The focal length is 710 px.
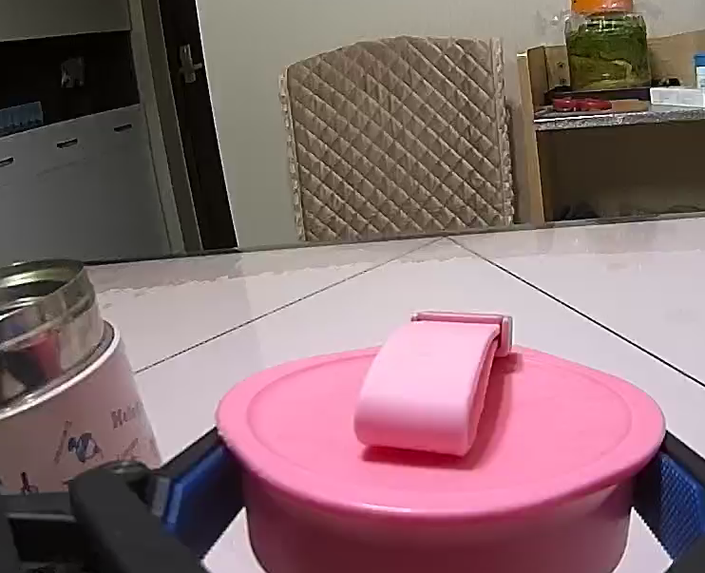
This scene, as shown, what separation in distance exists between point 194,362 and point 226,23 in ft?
4.011

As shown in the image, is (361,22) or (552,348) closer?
(552,348)

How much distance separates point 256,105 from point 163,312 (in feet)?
3.414

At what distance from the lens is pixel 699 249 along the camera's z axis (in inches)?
19.82

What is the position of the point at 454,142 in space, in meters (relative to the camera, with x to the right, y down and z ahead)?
(0.183, -0.262, 1.260)

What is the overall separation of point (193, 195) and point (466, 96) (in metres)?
2.425

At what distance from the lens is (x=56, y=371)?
173 mm

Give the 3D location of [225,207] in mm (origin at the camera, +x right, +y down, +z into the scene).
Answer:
(-617, -377, 3383)

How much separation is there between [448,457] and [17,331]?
11.4cm

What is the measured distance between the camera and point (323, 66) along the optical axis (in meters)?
1.302

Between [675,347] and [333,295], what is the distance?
0.904ft

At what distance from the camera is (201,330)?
526mm

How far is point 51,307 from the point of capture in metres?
0.173

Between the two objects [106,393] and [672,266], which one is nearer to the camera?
[106,393]

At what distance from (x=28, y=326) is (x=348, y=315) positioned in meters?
0.350

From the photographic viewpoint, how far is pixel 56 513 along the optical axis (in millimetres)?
90

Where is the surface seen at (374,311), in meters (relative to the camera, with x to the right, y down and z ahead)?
(0.016, 0.017, 0.503)

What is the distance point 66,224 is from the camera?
108.47 inches

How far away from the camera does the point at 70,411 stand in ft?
0.561

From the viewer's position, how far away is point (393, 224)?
4.351 feet

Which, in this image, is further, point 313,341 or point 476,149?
point 476,149

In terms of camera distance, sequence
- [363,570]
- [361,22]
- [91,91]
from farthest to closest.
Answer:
[91,91] > [361,22] > [363,570]

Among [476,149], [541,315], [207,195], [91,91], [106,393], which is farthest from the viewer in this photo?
[207,195]
